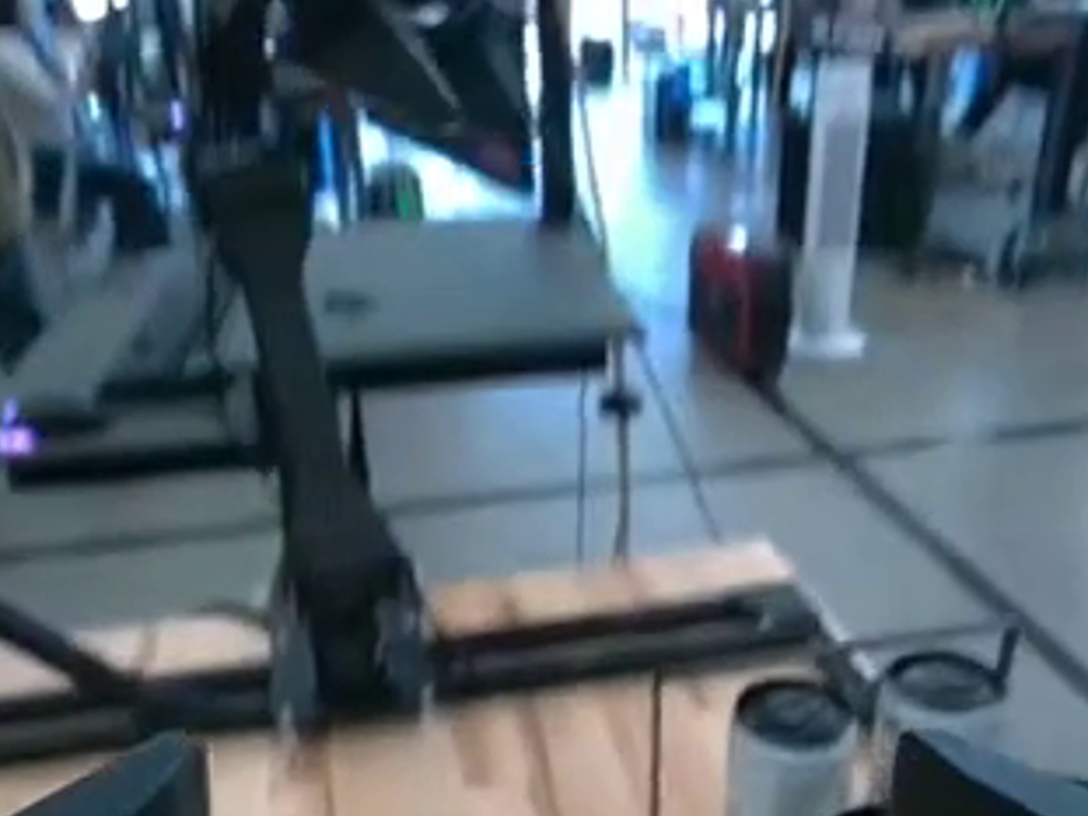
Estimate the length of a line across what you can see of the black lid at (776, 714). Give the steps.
Real size ≈ 5.1 cm
Edges: (736, 714), (848, 714)
Size in the image = 848 - 736 = 112 px
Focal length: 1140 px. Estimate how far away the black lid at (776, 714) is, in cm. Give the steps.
Distance = focal length · real size / size in the image = 1140 · 5.1 / 112 = 51.9 cm
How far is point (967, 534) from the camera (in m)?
2.785
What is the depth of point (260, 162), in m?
0.756
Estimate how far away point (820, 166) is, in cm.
374.1
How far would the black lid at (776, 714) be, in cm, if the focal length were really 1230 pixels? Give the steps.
Distance = focal length · real size / size in the image = 1230 · 5.1 / 112 = 56.0 cm
